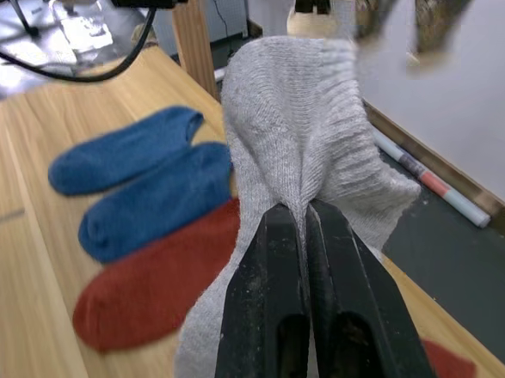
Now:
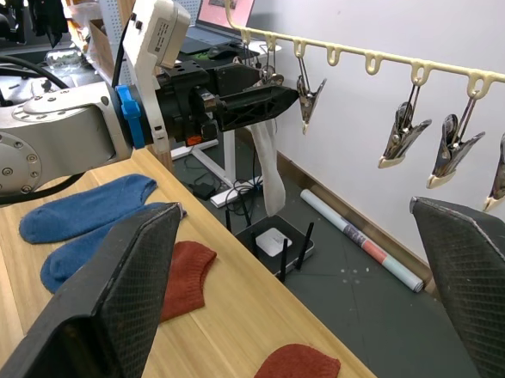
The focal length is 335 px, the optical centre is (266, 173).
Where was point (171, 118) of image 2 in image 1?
moved
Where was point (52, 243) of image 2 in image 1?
[88, 195]
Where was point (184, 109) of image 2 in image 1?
moved
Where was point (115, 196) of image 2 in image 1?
[155, 135]
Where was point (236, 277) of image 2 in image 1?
hidden
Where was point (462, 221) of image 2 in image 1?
on the gripper
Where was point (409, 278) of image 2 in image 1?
[474, 213]
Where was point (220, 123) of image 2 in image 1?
moved
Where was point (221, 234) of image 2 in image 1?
hidden
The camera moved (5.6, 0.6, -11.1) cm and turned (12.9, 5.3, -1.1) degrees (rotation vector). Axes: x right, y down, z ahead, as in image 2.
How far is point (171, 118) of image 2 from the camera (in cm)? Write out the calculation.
Same point in image 1: it moved, so can't triangulate
Depth by eye ≈ 24.2 cm
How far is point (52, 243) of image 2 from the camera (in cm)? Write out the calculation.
Same point in image 1: (88, 195)
Lens distortion: small
With the camera's turn undone = (88, 195) rotated by (-12.9, -5.3, 1.1) degrees = (36, 273)
Parallax in y = 273 − 243 = 30 px
Pixels from centre = 273 − 173 = 100 px
Depth = (focal length × move down − pixels from centre × move ahead) / parallax = (335 × 0.6 − 100 × (-11.1)) / 30 = (201 − (-1110)) / 30 = 1311 / 30 = 43.7 cm
